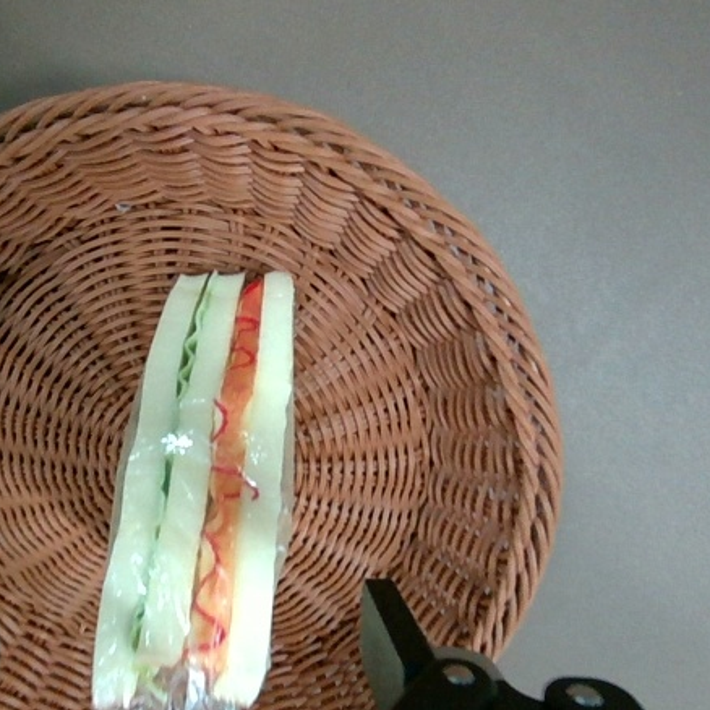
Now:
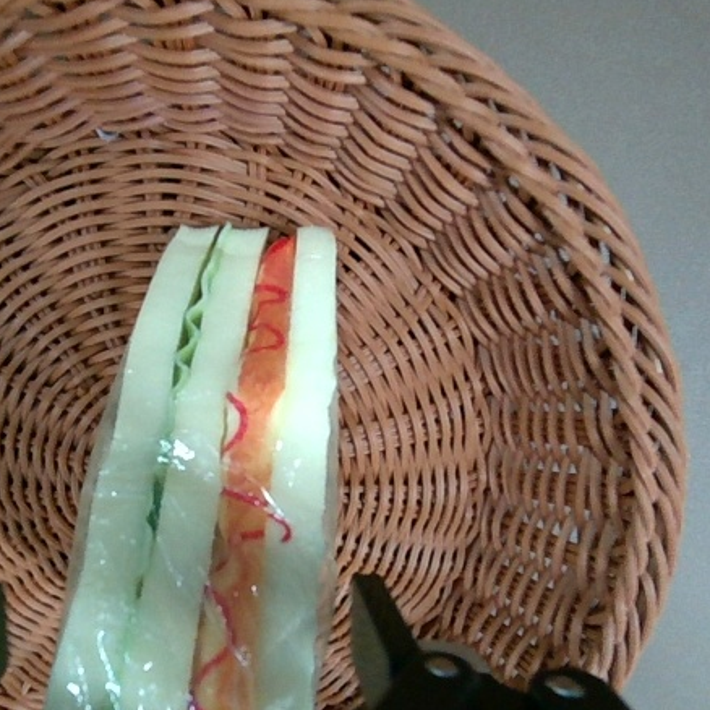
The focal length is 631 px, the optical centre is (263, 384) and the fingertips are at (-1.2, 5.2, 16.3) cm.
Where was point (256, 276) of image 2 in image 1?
[236, 311]
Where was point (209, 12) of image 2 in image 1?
[190, 131]
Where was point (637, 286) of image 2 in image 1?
[513, 309]
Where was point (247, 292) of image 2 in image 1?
[229, 324]
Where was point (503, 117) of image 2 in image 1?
[405, 194]
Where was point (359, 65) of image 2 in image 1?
[298, 161]
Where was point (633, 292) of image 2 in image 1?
[511, 314]
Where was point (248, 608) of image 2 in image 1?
[227, 542]
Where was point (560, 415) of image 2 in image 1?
[472, 403]
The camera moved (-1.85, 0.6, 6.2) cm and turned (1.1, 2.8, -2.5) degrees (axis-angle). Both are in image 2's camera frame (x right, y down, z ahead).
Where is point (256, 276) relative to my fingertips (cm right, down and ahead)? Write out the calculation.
Match in image 1: (236, 311)
Lens distortion: small
With the camera's turn undone = (236, 311) rotated by (-1.1, -2.8, 2.5) degrees = (208, 321)
Shift in x = 208 - 256 = -48 px
Pixels from centre = 208 - 263 = -55 px
Depth = (focal length * move right - pixels from centre * move ahead) / shift = (631 * (-1.85) - (-55) * 6.2) / (-48) = (-1167.35 - (-341)) / (-48) = -826.35 / (-48) = 17.2 cm
Right of the camera = (x - centre x) * depth / focal length = (256 - 263) * 17.2 / 631 = -0.2 cm
Down from the camera = (y - centre y) * depth / focal length = (276 - 384) * 17.2 / 631 = -2.9 cm
From the fingertips = (right, down, depth) - fingertips = (-0.2, -2.9, 17.2) - (-1.2, 5.2, 16.3) = (1.0, -8.1, 0.9) cm
Between the fingers? no
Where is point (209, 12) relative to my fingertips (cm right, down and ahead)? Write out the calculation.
Match in image 1: (190, 131)
Lens distortion: small
With the camera's turn undone = (190, 131) rotated by (-1.1, -2.8, 2.5) degrees = (170, 140)
Shift in y = 140 - 12 = 128 px
Pixels from centre = 140 - 384 = -244 px
Depth = (focal length * move down - pixels from centre * move ahead) / shift = (631 * 0.6 - (-244) * 6.2) / 128 = (378.6 - (-1512.8)) / 128 = 1891.4 / 128 = 14.8 cm
Right of the camera = (x - centre x) * depth / focal length = (209 - 263) * 14.8 / 631 = -1.3 cm
Down from the camera = (y - centre y) * depth / focal length = (12 - 384) * 14.8 / 631 = -8.7 cm
From the fingertips = (right, down, depth) - fingertips = (-1.3, -8.7, 14.8) - (-1.2, 5.2, 16.3) = (-0.1, -13.9, -1.5) cm
Between the fingers? no
